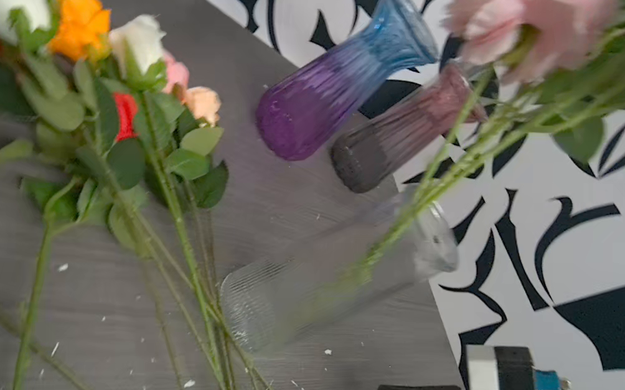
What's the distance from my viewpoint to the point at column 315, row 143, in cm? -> 60.0 centimetres
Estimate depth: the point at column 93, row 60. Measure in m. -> 0.355 metres
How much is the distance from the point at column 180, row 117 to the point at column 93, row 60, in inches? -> 3.7 inches
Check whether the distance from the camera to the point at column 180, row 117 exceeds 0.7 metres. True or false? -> false
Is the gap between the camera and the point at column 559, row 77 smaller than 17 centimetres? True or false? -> false
